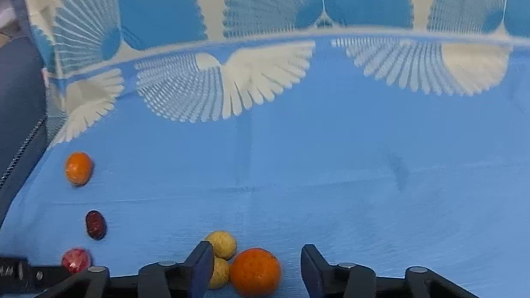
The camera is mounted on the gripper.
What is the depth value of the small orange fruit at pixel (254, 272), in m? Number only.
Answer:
0.227
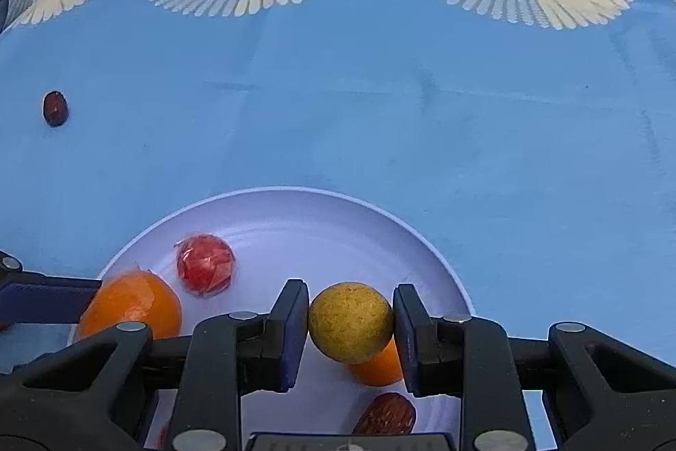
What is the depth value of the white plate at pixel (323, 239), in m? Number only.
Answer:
0.286
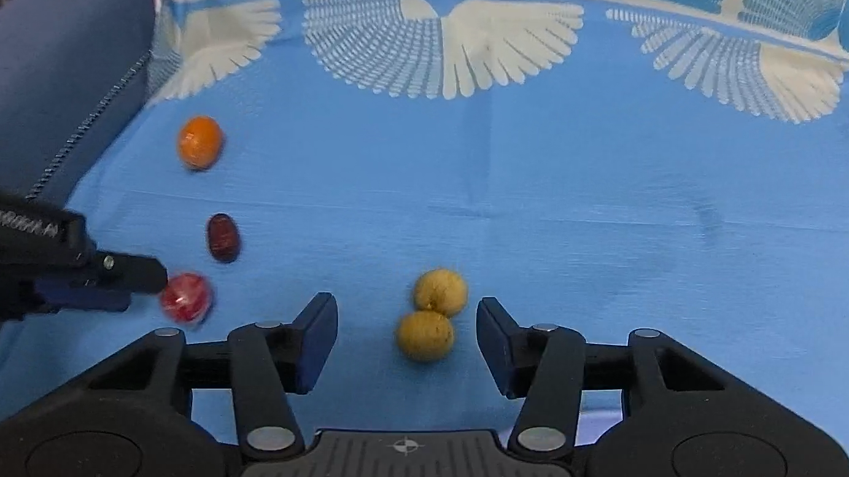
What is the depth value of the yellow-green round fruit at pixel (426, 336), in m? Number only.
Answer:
0.216
